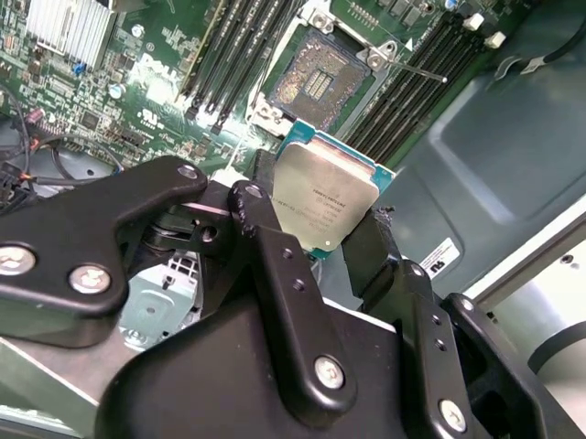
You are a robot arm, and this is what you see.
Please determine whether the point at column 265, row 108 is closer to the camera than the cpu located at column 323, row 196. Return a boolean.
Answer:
false
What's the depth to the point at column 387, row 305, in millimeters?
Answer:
Approximately 110 millimeters.
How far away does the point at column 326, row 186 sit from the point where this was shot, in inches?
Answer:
It's about 5.6 inches away.
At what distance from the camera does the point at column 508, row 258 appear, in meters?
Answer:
It's 0.158 meters away.
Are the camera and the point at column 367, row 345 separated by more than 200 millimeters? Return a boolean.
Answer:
false
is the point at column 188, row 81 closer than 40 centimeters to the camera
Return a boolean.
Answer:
true
